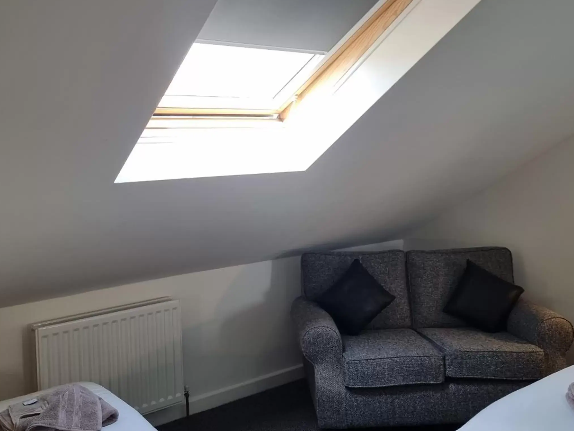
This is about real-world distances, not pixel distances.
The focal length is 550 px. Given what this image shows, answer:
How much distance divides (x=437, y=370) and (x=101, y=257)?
6.19 ft

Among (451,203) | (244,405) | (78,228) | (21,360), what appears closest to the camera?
(78,228)

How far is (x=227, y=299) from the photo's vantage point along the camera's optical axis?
3554 mm

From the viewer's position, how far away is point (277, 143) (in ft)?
8.99

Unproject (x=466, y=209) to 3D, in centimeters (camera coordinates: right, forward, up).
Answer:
(136, 423, 5)

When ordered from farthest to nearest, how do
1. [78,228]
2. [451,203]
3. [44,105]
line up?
1. [451,203]
2. [78,228]
3. [44,105]

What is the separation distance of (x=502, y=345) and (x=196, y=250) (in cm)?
179

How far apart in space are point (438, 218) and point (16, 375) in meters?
3.12

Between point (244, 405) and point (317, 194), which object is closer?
point (317, 194)

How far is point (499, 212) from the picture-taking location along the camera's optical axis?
405cm

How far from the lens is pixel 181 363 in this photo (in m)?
3.28

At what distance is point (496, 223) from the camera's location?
4.07m

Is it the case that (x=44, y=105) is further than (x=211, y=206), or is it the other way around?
(x=211, y=206)

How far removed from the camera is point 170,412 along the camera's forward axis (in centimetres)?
335

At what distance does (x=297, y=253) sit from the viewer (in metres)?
3.84

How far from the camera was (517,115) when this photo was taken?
2988mm

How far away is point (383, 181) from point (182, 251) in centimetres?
120

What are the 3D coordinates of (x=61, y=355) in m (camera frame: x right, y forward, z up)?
(-1.14, 2.80, -0.70)

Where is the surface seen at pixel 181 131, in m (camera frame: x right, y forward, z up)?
(-0.48, 2.49, 0.39)

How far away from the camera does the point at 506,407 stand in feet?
7.11

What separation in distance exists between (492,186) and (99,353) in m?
2.89

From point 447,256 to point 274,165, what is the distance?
1763 mm

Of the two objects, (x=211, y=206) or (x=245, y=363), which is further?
(x=245, y=363)
